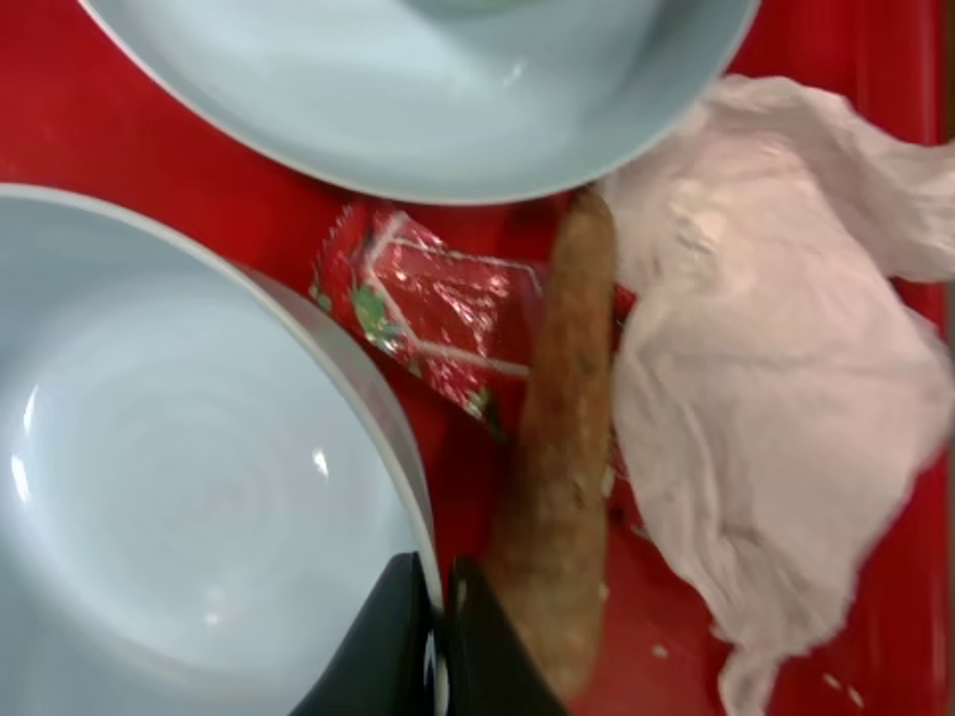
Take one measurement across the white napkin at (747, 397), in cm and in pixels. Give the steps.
Real size ≈ 12.5 cm
Edge pixels: (690, 583), (841, 99)
Size in the image = √((841 - 690)² + (583 - 99)²) = 507 px
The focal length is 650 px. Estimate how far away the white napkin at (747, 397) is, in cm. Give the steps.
Depth = focal length × real size / size in the image = 650 × 12.5 / 507 = 16.0 cm
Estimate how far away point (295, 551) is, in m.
0.138
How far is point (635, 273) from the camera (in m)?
0.168
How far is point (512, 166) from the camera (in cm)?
16.2
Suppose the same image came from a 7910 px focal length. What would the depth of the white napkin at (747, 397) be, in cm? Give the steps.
Depth = focal length × real size / size in the image = 7910 × 12.5 / 507 = 195.0 cm
